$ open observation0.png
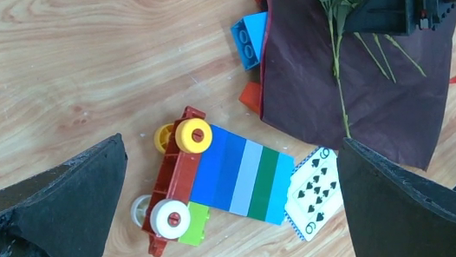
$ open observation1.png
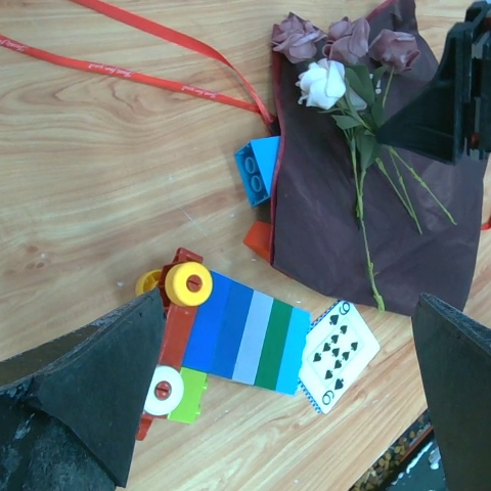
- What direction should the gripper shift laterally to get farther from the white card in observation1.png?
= left
